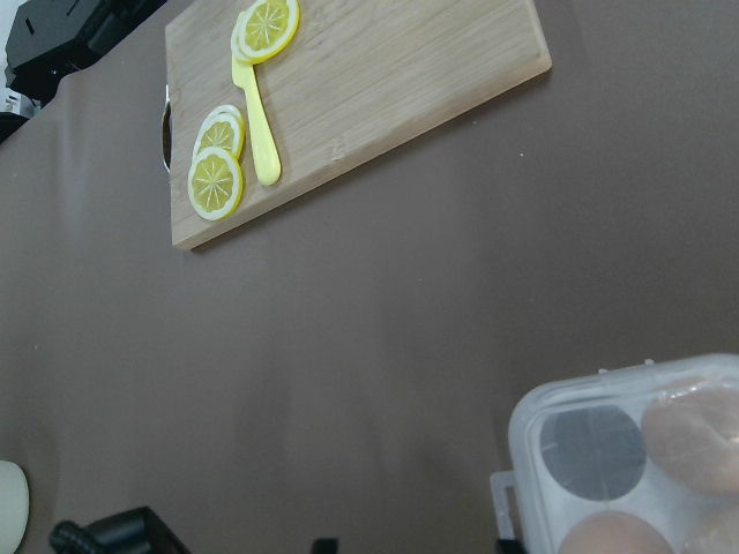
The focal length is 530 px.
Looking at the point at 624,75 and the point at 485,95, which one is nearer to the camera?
the point at 624,75

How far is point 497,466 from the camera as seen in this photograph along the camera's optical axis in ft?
0.92

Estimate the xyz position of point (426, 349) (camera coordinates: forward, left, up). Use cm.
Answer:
(31.8, -3.3, -4.4)

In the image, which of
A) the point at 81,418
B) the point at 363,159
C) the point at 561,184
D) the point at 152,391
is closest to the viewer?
the point at 561,184

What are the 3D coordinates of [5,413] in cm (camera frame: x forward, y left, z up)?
(62.9, 43.3, -16.4)

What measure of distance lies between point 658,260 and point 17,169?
81.4 centimetres

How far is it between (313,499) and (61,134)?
1.934ft

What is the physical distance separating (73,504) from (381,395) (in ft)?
1.22

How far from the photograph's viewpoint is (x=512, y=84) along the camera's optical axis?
314 mm

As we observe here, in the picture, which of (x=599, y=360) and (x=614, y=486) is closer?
(x=614, y=486)

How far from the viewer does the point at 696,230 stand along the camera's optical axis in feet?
0.81

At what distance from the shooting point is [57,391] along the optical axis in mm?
566

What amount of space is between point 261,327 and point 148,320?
0.15 meters

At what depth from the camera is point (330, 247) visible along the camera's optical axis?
37.8cm

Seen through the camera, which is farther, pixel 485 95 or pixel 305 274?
pixel 305 274

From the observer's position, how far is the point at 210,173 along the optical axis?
1.402 feet

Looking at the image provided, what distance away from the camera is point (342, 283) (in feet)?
1.20

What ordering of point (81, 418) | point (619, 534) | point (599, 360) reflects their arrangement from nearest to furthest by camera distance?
1. point (619, 534)
2. point (599, 360)
3. point (81, 418)

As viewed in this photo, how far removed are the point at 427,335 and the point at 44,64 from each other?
694mm

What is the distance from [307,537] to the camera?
34.3 centimetres

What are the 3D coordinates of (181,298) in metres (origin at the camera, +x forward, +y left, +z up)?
(0.469, 0.166, -0.020)

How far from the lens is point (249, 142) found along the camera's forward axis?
42.1 centimetres

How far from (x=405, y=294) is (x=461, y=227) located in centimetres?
5.4
